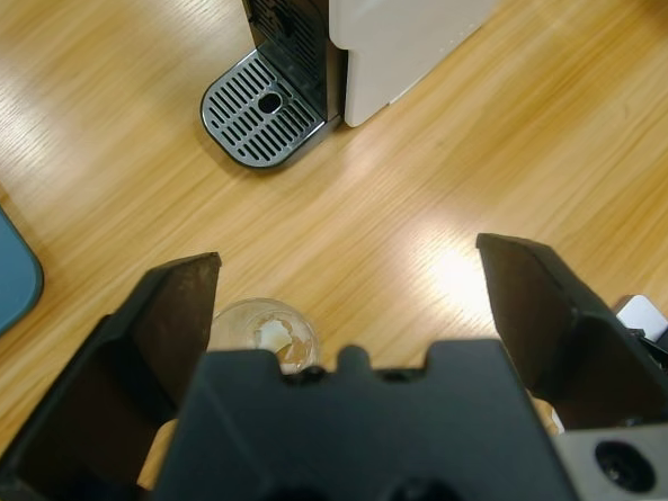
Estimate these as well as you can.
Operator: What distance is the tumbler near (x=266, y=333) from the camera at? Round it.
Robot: Approximately 27cm
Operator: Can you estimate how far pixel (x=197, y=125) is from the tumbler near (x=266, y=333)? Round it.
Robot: Approximately 19cm
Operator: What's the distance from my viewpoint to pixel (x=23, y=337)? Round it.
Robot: Approximately 27cm
